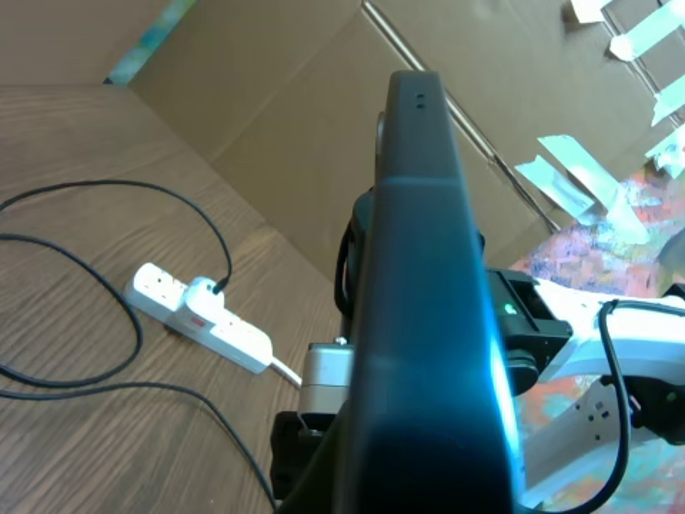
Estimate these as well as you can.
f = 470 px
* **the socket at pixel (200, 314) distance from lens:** 0.561 metres.
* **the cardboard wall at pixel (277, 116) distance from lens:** 0.940 metres.
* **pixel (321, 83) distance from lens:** 0.906 metres.
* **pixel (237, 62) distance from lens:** 0.915 metres.
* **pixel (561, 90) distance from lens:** 0.858 metres.
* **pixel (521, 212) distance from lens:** 0.954 metres.
